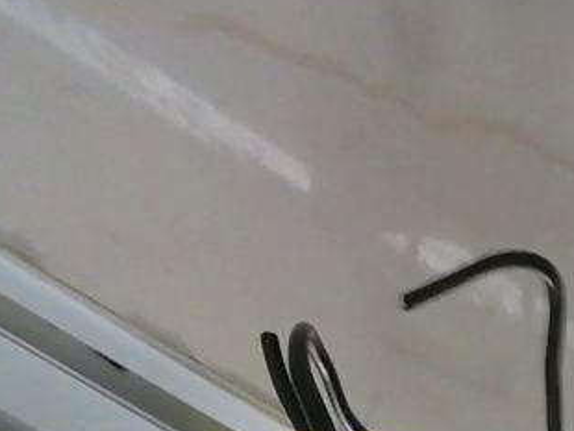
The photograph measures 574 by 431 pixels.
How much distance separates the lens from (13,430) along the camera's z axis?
6.95 inches

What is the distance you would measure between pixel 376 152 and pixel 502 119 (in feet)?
0.077

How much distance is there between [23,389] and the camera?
170mm

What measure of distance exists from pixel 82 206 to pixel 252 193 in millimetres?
36

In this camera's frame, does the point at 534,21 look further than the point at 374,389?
No

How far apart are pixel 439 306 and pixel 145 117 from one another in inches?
2.68

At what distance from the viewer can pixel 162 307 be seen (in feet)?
0.512

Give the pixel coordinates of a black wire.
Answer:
[332, 406]

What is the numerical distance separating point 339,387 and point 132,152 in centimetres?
6.5

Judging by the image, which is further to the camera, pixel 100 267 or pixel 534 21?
pixel 100 267

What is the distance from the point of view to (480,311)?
5.57 inches

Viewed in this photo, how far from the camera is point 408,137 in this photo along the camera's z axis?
0.132 meters

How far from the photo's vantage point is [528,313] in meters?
0.139

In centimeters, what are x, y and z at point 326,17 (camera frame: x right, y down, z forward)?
(0.7, -3.5, 12.8)

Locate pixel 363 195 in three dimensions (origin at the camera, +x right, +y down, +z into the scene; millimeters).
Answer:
(15, -4, 138)

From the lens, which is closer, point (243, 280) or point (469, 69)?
point (469, 69)

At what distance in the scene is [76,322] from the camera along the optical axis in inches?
6.35

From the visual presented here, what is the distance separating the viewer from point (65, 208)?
0.499 feet
